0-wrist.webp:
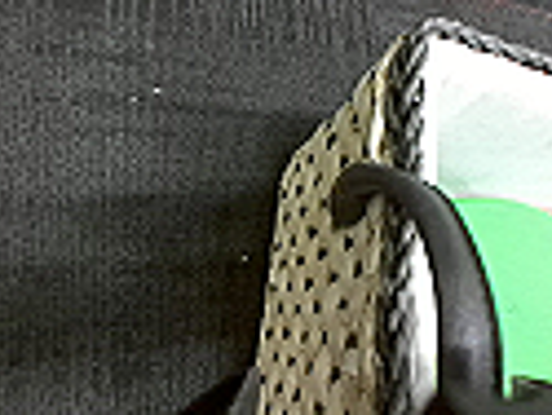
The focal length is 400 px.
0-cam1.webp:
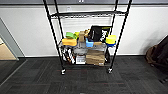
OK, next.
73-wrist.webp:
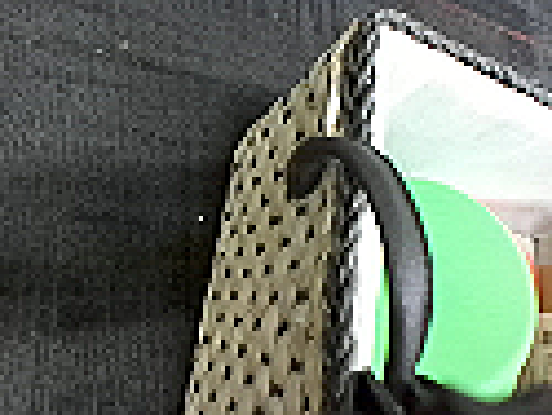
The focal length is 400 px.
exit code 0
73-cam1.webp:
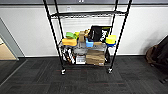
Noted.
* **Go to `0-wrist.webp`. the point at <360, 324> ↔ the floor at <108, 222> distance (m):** 0.19
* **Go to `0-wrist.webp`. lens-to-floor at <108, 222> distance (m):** 0.27
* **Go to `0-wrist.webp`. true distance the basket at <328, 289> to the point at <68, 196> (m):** 0.19
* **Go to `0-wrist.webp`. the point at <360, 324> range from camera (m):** 0.15
